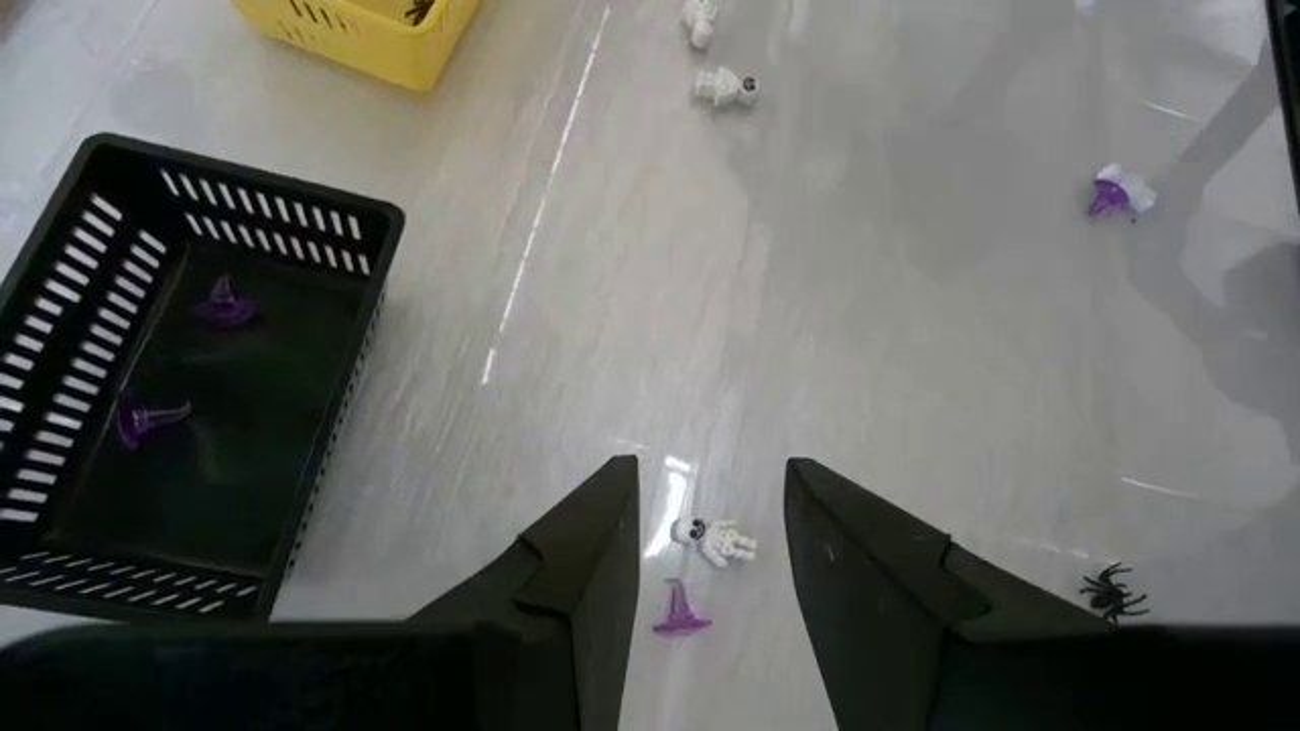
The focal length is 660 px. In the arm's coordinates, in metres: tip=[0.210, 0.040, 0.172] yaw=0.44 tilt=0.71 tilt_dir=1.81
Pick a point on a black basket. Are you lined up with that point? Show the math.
Black basket: pixel (151, 530)
Where the gripper would land if lowered straight down: (608, 558)
Offset right in the image ≈ -0.172 m
Offset up in the image ≈ 0.006 m
Image right, in the arm's axes = (cos(yaw), sin(yaw)) = (cos(0.44), sin(0.44)) = (0.905, 0.426)
Image up, in the arm's axes = (-sin(yaw), cos(yaw)) = (-0.426, 0.905)
Move = offset right × image right + offset up × image up = -0.172 × (0.905, 0.426) + 0.006 × (-0.426, 0.905) = (-0.158, -0.068) m
New position = tip + move = (0.210, 0.040) + (-0.158, -0.068) = (0.052, -0.028) m
Distance to move = √((-0.158)² + (-0.068)²) = 0.172 m
Lined up (within 0.02 m)? 0.172 ≥ 0.02, so no
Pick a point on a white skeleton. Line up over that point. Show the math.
White skeleton: pixel (724, 545)
Where the gripper would land if lowered straight down: (608, 558)
Offset right in the image ≈ 0.048 m
Offset up in the image ≈ 0.005 m
Image right, in the arm's axes = (cos(yaw), sin(yaw)) = (cos(0.44), sin(0.44)) = (0.905, 0.426)
Image up, in the arm's axes = (-sin(yaw), cos(yaw)) = (-0.426, 0.905)
Move = offset right × image right + offset up × image up = 0.048 × (0.905, 0.426) + 0.005 × (-0.426, 0.905) = (0.041, 0.025) m
New position = tip + move = (0.210, 0.040) + (0.041, 0.025) = (0.251, 0.065) m
Distance to move = √(0.041² + 0.025²) = 0.048 m
Lined up already (within 0.02 m)? 0.048 ≥ 0.02, so no
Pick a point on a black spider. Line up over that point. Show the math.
Black spider: pixel (1108, 589)
Where the gripper would land if lowered straight down: (608, 558)
Offset right in the image ≈ 0.241 m
Offset up in the image ≈ -0.013 m
Image right, in the arm's axes = (cos(yaw), sin(yaw)) = (cos(0.44), sin(0.44)) = (0.905, 0.426)
Image up, in the arm's axes = (-sin(yaw), cos(yaw)) = (-0.426, 0.905)
Move = offset right × image right + offset up × image up = 0.241 × (0.905, 0.426) + (-0.013) × (-0.426, 0.905) = (0.224, 0.091) m
New position = tip + move = (0.210, 0.040) + (0.224, 0.091) = (0.434, 0.131) m
Distance to move = √(0.224² + 0.091²) = 0.242 m
Lined up already (within 0.02 m)? 0.242 ≥ 0.02, so no
